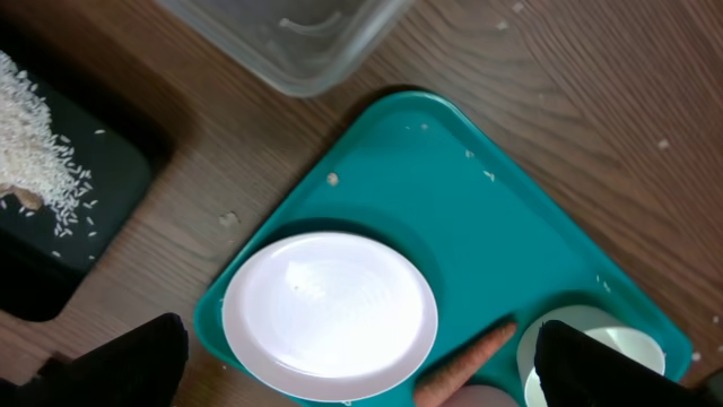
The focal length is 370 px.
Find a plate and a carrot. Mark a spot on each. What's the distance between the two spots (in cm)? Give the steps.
Plate: at (330, 310), depth: about 33.1 cm
Carrot: at (437, 386), depth: about 34.9 cm
Difference across the image: about 12.8 cm
Depth difference = 34.9 - 33.1 = 1.8 cm
Straight-line distance = sqrt(difference across the image^2 + depth difference^2) = sqrt(12.8^2 + 1.8^2) = 12.9 cm
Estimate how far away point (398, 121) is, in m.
0.271
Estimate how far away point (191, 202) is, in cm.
29.7
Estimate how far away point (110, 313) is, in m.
0.341
